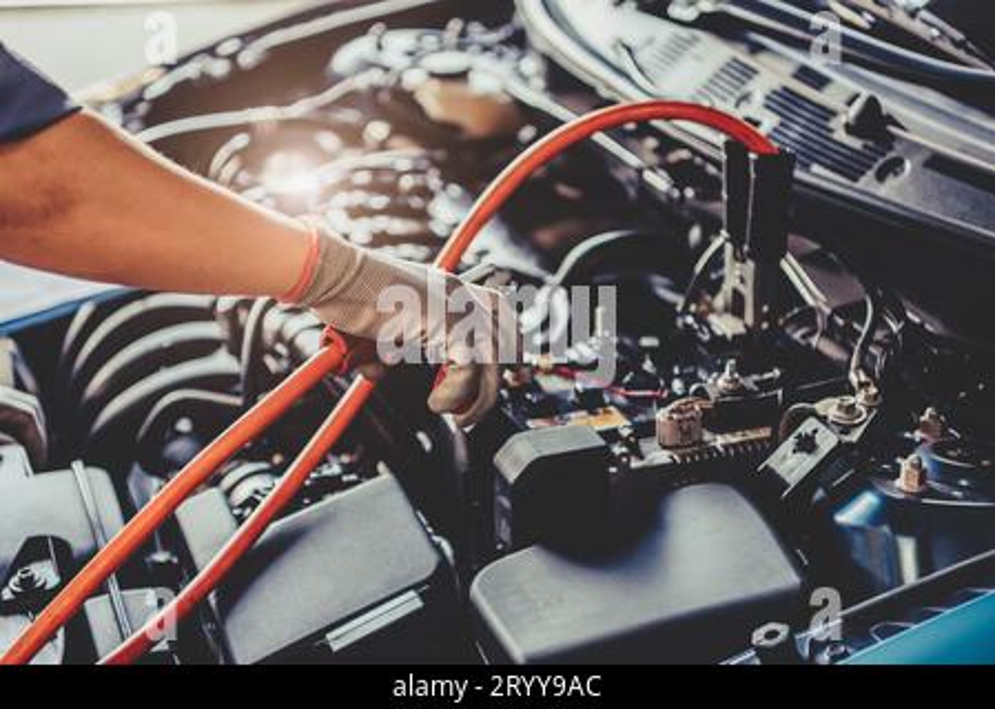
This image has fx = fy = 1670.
the white work glove camera distance: 4.0 feet
the fluid reservoir cap at <446, 65> camera distance: 6.0 feet
the point at <765, 417> z distance from camera: 4.2 feet
farther from camera (the point at <539, 222> vs the point at <991, 523>): the point at <539, 222>
